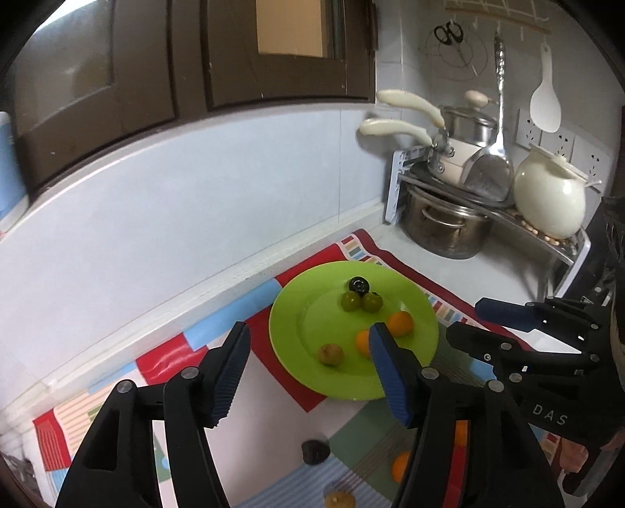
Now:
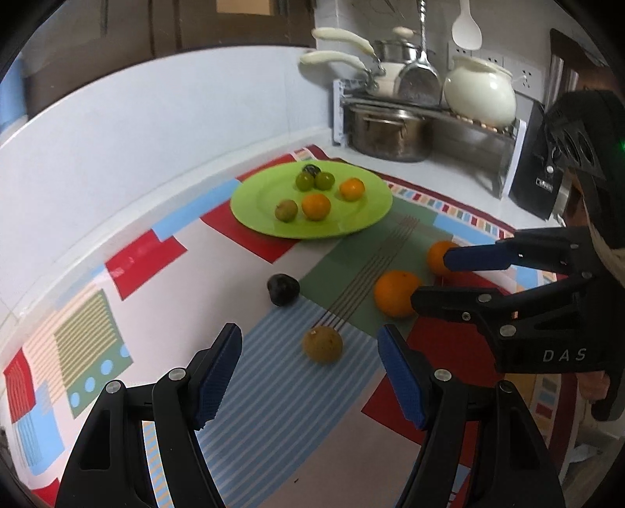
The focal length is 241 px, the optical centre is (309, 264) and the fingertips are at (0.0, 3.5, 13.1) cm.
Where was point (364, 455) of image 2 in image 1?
out of view
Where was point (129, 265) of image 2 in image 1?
[161, 370]
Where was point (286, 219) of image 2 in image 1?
[327, 362]
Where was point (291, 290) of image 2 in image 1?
[322, 456]
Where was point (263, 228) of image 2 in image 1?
[303, 376]
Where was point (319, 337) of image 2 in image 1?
[338, 505]
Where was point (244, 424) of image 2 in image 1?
out of view
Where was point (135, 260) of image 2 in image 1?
[167, 364]
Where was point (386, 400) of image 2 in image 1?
out of view
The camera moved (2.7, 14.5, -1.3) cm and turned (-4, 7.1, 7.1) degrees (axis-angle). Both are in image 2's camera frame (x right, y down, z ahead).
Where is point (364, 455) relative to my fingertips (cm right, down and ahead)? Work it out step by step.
Same point in image 1: out of view, so can't triangulate
Depth by eye ≈ 11.6 cm
Right of the camera ≈ 3.5 cm
Down from the camera ≈ 12.3 cm
From the fingertips = (right, down, depth) − fingertips = (3.5, 12.3, 11.6) − (0.0, 3.5, 13.1) = (3.5, 8.8, -1.5) cm
Would closing now pinch that exact spot? no
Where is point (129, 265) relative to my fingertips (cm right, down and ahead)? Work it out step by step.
Same point in image 1: (161, 370)
Lens distortion: too large to triangulate
Depth by eye ≈ 24.7 cm
Right of the camera ≈ -23.3 cm
Down from the camera ≈ 0.1 cm
From the fingertips = (right, down, depth) − fingertips = (-23.3, 0.1, 24.7) − (0.0, 3.5, 13.1) = (-23.3, -3.4, 11.6) cm
Would closing now pinch that exact spot? no
